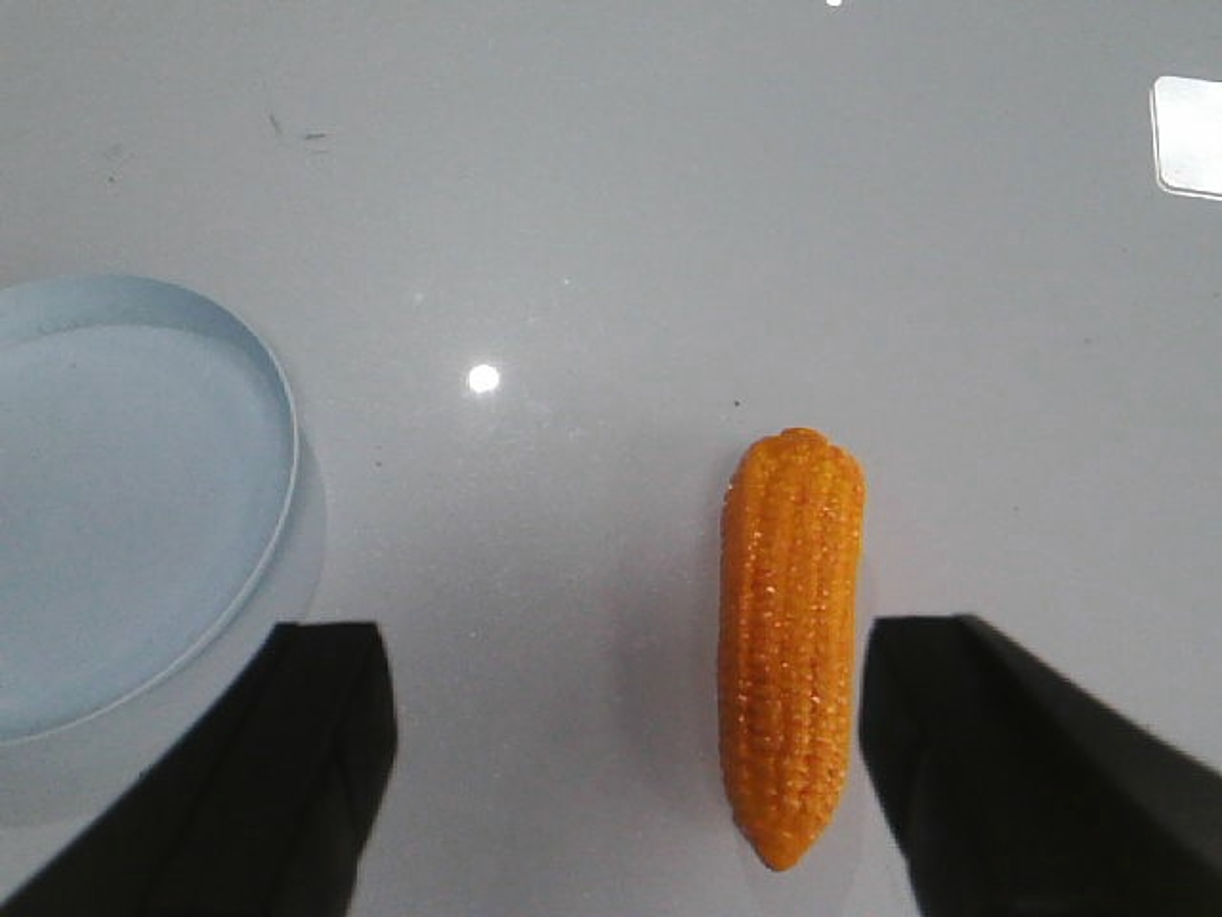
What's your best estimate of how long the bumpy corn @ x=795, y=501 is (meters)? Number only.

0.14

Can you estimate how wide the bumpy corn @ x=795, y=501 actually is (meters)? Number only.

0.04

